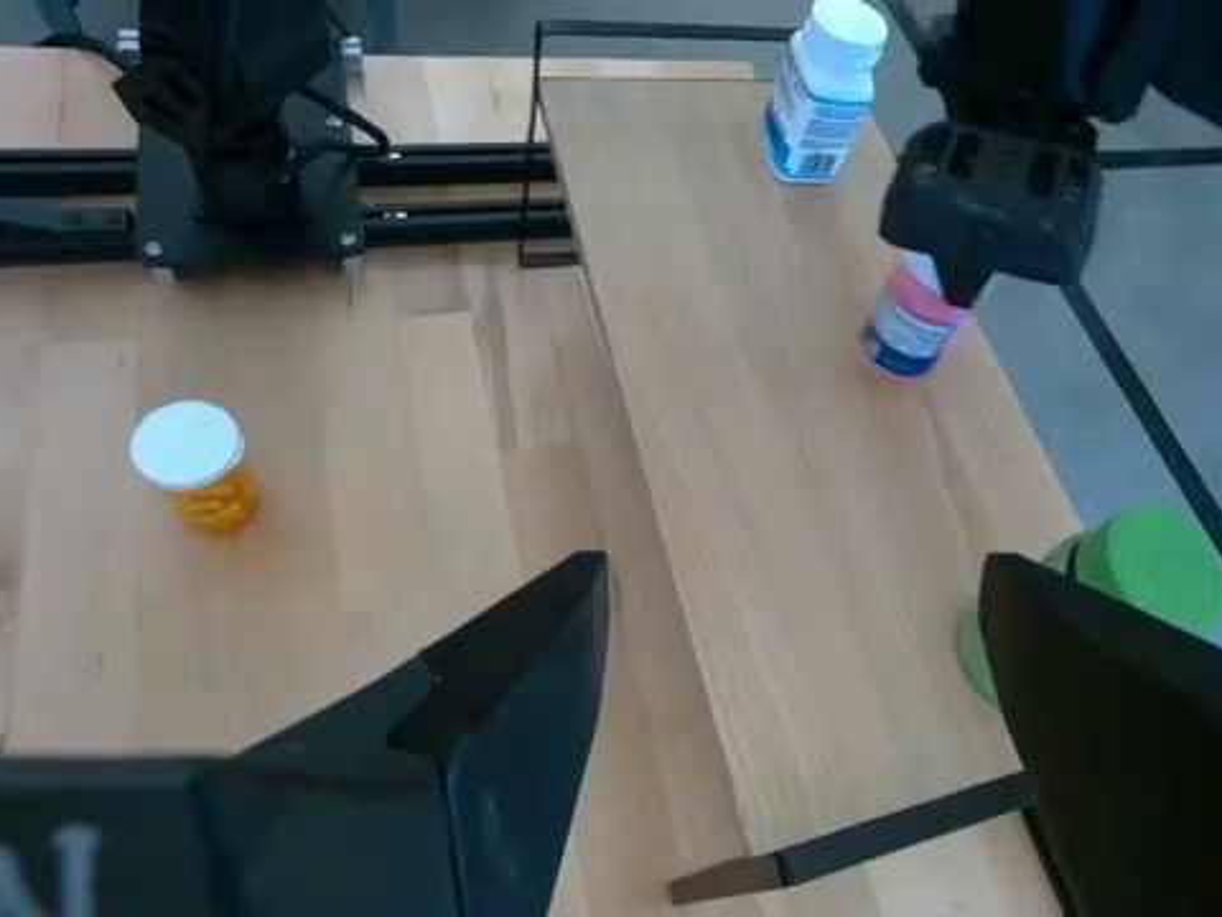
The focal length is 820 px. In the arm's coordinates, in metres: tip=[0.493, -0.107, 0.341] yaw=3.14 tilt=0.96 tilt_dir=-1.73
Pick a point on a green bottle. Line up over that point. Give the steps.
Green bottle: pixel (1167, 564)
Where the gripper would land: (579, 876)
Error right in the image ≈ 0.158 m
Error up in the image ≈ 0.066 m
Image right, in the arm's axes = (cos(yaw), sin(yaw)) = (cos(3.14), sin(3.14)) = (-1.000, 0.002)
Image up, in the arm's axes = (-sin(yaw), cos(yaw)) = (-0.002, -1.000)
Move = error right × image right + error up × image up = 0.158 × (-1.000, 0.002) + 0.066 × (-0.002, -1.000) = (-0.158, -0.066) m
Goal = tip + move = (0.493, -0.107) + (-0.158, -0.066) = (0.335, -0.173) m
Distance to move = √((-0.158)² + (-0.066)²) = 0.171 m
Lined up before the move (within 0.02 m)? 0.171 ≥ 0.02, so no
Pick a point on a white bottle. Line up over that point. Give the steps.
White bottle: pixel (821, 92)
Where the gripper would land: (579, 876)
Error right in the image ≈ 0.072 m
Error up in the image ≈ 0.326 m
Image right, in the arm's axes = (cos(yaw), sin(yaw)) = (cos(3.14), sin(3.14)) = (-1.000, 0.002)
Image up, in the arm's axes = (-sin(yaw), cos(yaw)) = (-0.002, -1.000)
Move = error right × image right + error up × image up = 0.072 × (-1.000, 0.002) + 0.326 × (-0.002, -1.000) = (-0.073, -0.326) m
Goal = tip + move = (0.493, -0.107) + (-0.073, -0.326) = (0.420, -0.433) m
Distance to move = √((-0.073)² + (-0.326)²) = 0.334 m
Lined up before the move (within 0.02 m)? 0.334 ≥ 0.02, so no
